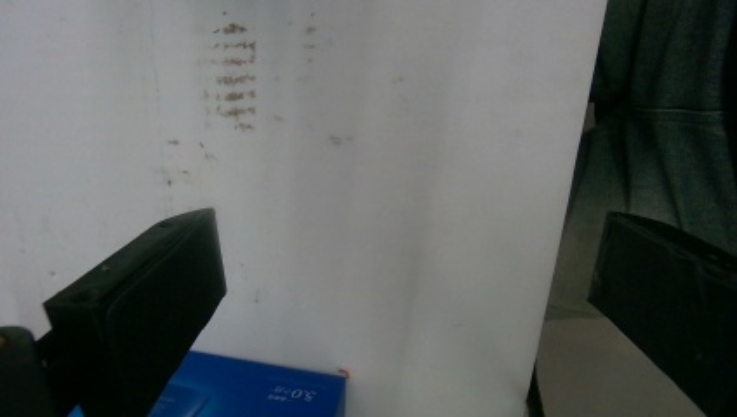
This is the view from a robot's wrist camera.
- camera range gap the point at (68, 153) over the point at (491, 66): 6 cm
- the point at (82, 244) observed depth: 32 cm
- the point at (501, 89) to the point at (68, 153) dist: 33 cm
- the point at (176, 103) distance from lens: 28 cm
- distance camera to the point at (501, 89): 25 cm
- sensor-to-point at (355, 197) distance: 28 cm
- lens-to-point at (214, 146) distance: 28 cm
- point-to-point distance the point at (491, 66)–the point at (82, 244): 35 cm
